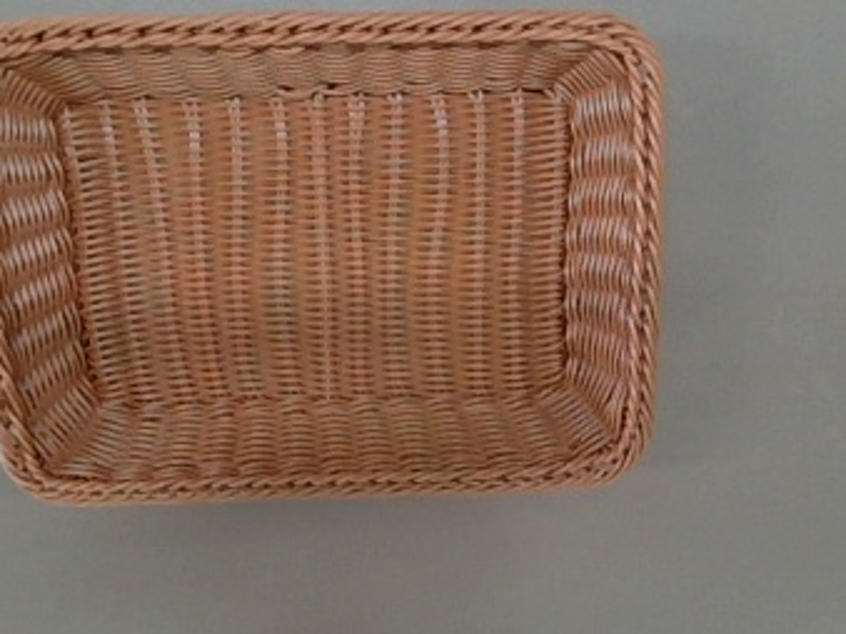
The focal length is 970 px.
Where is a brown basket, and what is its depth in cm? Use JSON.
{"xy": [288, 250], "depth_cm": 53.4}
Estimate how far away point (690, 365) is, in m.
0.565
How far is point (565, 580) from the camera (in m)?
0.593
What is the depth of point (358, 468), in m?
0.511
